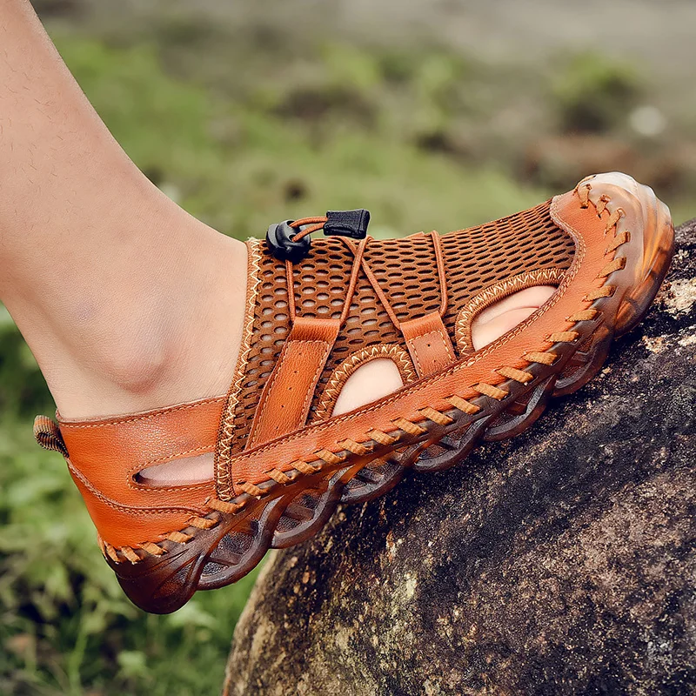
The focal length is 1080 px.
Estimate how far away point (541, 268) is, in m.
0.477
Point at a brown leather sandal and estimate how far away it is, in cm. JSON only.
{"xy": [339, 339], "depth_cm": 48.5}
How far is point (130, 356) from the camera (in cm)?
47.7
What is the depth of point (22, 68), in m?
0.449
